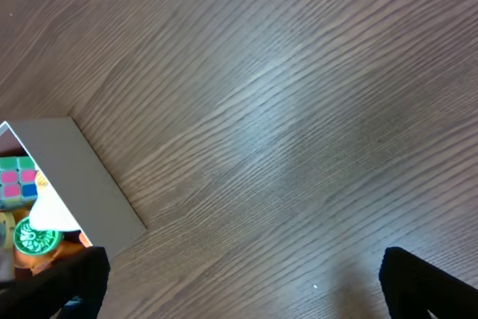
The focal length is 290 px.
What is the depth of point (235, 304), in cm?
39.3
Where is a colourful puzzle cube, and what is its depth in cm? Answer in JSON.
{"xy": [8, 181], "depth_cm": 35.7}
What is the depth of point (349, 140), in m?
0.320
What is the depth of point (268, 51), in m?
0.322
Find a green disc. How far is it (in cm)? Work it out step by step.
Position in the image: (34, 238)
Endpoints: (14, 229), (54, 248)
Size in the image = √((54 - 14)² + (248 - 229)²) = 44 px
Real size ≈ 5.3 cm
Depth = focal length × real size / size in the image = 290 × 5.3 / 44 = 34.9 cm
